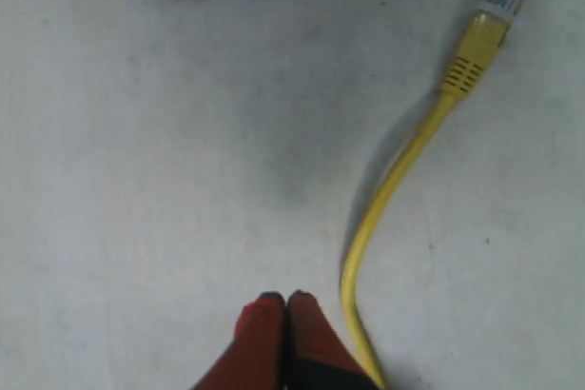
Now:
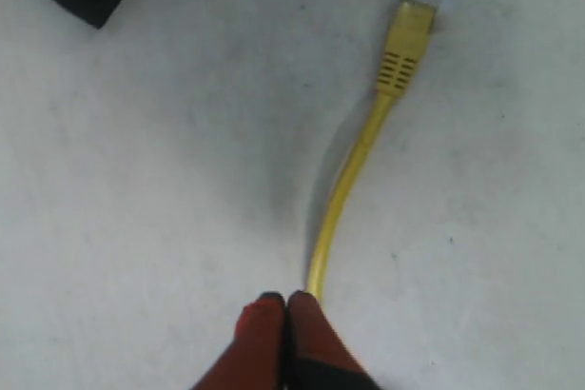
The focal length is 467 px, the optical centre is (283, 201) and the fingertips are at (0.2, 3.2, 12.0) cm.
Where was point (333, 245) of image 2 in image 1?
[374, 234]
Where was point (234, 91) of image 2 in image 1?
[302, 73]
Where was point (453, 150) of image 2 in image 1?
[503, 157]
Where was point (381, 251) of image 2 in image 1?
[421, 241]
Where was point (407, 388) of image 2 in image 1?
[423, 374]
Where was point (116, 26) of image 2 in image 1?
out of view
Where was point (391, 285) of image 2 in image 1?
[424, 274]
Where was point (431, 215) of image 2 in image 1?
[472, 214]
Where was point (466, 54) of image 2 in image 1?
[529, 71]
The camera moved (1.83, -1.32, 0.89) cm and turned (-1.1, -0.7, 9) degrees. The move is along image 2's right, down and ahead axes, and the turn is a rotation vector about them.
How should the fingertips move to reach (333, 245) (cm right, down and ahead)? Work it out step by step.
Match in image 1: (374, 234)
Lens distortion: small
Corrected for the turn = (374, 234) rotated by (1.1, 0.7, -9) degrees = (383, 210)
Disparity in x = 383 - 333 = 50 px
Pixels from centre = 383 - 283 = 100 px
Depth = (focal length × move right - pixels from centre × move ahead) / disparity = (467 × 1.83 - 100 × 0.89) / 50 = (854.61 - 89) / 50 = 765.61 / 50 = 15.3 cm
Right of the camera = (x - centre x) × depth / focal length = (333 - 283) × 15.3 / 467 = 1.6 cm
Down from the camera = (y - centre y) × depth / focal length = (245 - 201) × 15.3 / 467 = 1.4 cm
From the fingertips = (right, down, depth) - fingertips = (1.6, 1.4, 15.3) - (0.2, 3.2, 12.0) = (1.4, -1.8, 3.3) cm
Is that point where the fingertips would close? no
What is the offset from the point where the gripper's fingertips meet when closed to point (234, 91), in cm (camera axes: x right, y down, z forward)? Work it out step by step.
Match in image 1: (302, 73)
Lens distortion: small
Corrected for the turn = (302, 73) rotated by (1.1, 0.7, -9) degrees = (287, 61)
Disparity in x = 287 - 234 = 53 px
Pixels from centre = 287 - 283 = 4 px
Depth = (focal length × move right - pixels from centre × move ahead) / disparity = (467 × 1.83 - 4 × 0.89) / 53 = (854.61 - 3.56) / 53 = 851.05 / 53 = 16.1 cm
Right of the camera = (x - centre x) × depth / focal length = (234 - 283) × 16.1 / 467 = -1.7 cm
Down from the camera = (y - centre y) × depth / focal length = (91 - 201) × 16.1 / 467 = -3.8 cm
From the fingertips = (right, down, depth) - fingertips = (-1.7, -3.8, 16.1) - (0.2, 3.2, 12.0) = (-1.9, -7.0, 4.1) cm
Is that point where the fingertips would close? no
